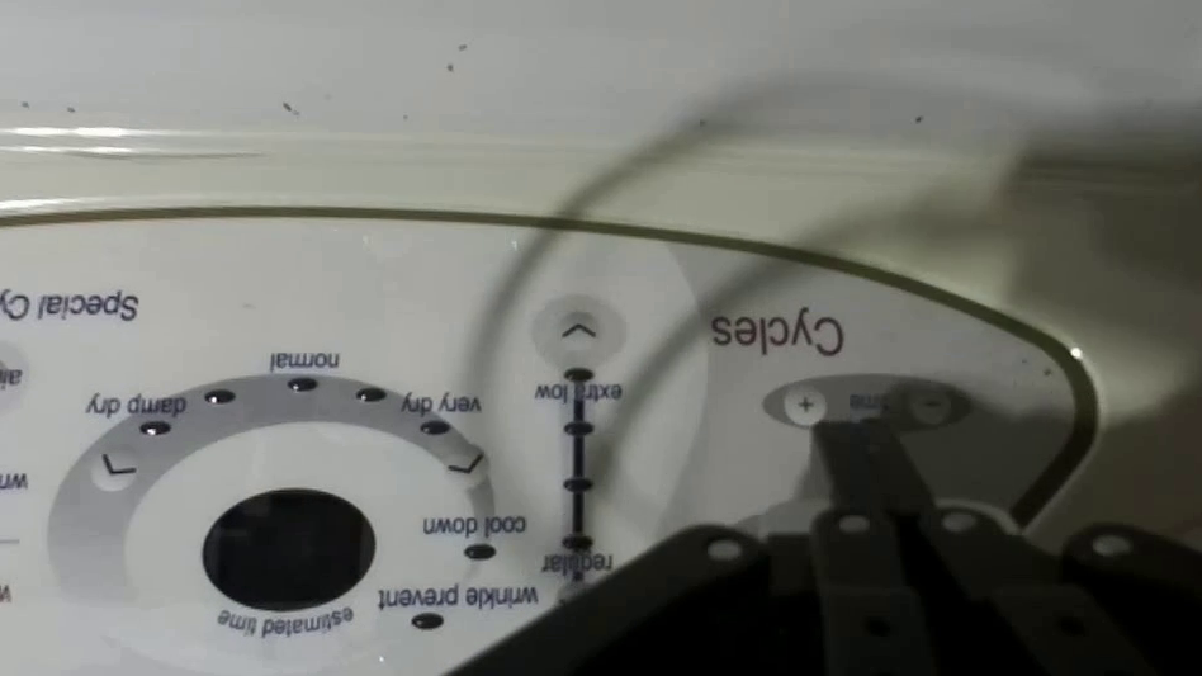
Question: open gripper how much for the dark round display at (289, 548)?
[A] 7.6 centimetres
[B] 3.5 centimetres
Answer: B

